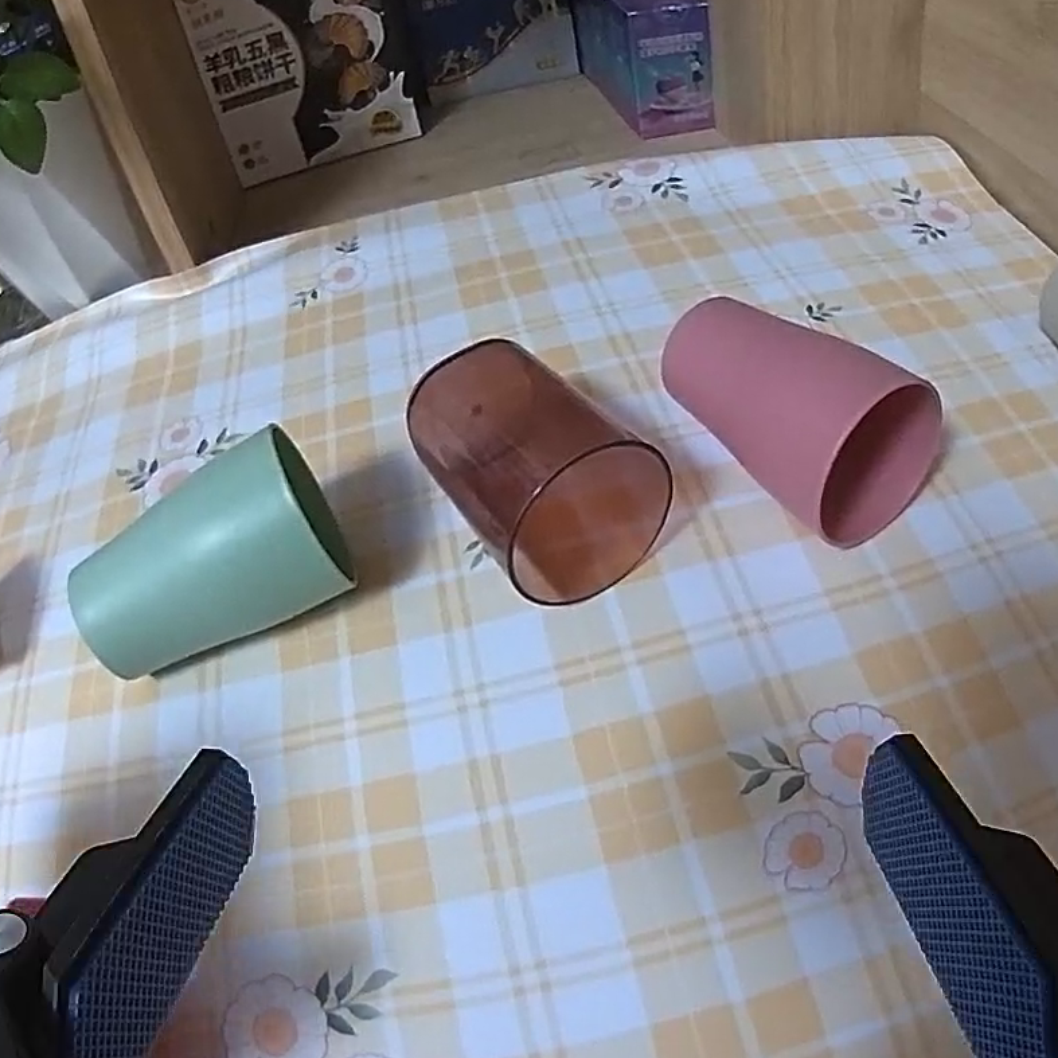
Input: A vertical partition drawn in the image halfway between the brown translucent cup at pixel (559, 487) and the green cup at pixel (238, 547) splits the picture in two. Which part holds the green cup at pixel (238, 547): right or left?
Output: left
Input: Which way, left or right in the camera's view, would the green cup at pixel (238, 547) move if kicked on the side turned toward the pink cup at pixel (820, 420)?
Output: left
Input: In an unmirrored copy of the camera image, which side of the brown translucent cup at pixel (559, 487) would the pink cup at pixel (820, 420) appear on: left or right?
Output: right
